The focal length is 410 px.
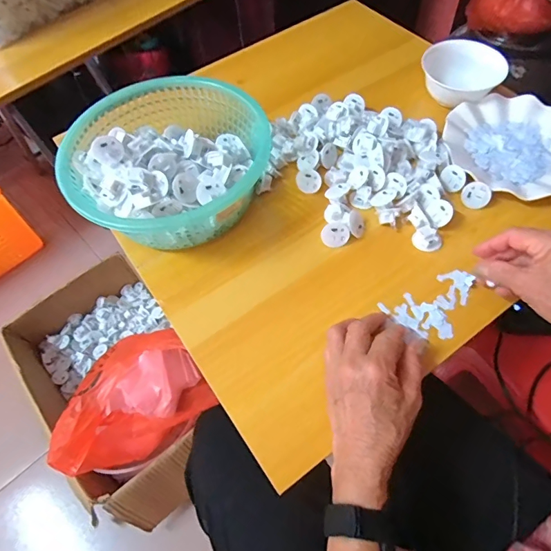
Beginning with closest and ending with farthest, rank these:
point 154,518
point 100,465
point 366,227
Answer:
point 366,227 < point 100,465 < point 154,518

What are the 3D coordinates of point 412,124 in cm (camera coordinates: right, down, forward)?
(18.9, -20.8, 56.9)

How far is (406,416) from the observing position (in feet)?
1.134

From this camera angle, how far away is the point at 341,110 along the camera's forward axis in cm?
57.1

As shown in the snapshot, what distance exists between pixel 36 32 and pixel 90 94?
40.9 centimetres

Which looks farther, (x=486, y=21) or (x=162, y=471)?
(x=486, y=21)

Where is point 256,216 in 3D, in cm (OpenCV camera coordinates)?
(-2.4, -7.5, 53.1)

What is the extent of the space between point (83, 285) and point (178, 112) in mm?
536

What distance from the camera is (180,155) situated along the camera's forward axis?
1.663ft

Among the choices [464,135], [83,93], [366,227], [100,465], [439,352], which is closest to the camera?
[439,352]

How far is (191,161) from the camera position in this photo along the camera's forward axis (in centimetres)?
49.7

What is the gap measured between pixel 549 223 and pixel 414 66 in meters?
0.325

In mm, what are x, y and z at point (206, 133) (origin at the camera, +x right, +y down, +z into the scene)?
(-97, -200, 584)

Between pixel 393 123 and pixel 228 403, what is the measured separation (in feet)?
1.440

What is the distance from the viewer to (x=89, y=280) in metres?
0.941

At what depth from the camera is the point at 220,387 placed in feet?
1.355

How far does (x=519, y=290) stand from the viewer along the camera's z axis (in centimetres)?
37.6

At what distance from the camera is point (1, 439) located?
3.537 feet

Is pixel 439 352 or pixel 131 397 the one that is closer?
pixel 439 352

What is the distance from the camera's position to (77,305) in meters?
0.952

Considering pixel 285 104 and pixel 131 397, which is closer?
pixel 285 104

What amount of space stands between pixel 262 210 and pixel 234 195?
0.073m

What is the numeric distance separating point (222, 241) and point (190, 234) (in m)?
0.059
